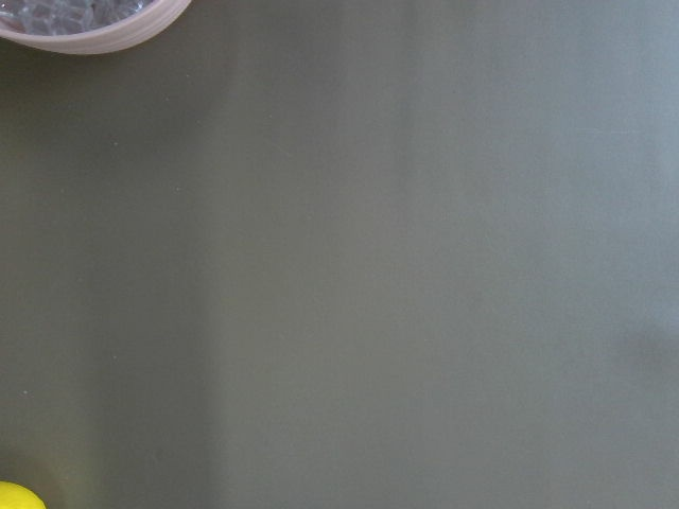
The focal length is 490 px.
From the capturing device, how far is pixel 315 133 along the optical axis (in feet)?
1.280

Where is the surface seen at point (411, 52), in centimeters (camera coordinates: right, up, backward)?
(5.7, 16.2, -39.6)

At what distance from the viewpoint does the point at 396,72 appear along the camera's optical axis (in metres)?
0.395

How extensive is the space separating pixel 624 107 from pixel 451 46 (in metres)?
0.157

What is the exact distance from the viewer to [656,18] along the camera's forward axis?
414mm

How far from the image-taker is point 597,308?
16.27 inches

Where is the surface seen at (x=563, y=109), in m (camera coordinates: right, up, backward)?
(0.185, 0.119, -0.408)

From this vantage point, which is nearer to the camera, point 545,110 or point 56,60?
point 56,60

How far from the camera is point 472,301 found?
0.404 meters

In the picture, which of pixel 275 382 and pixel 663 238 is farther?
pixel 663 238

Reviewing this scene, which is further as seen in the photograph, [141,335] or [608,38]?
[608,38]

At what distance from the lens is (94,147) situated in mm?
376

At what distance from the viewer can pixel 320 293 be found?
0.393 meters

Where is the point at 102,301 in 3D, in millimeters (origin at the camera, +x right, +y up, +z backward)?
(-184, -38, -378)

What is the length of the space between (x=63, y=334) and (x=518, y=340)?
362mm

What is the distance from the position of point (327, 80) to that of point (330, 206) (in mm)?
100

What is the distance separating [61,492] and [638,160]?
53.8cm

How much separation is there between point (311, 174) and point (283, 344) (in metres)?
0.137

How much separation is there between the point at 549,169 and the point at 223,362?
0.309 m

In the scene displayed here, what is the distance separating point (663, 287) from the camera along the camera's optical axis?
41.8 centimetres

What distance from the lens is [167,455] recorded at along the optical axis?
1.260 feet
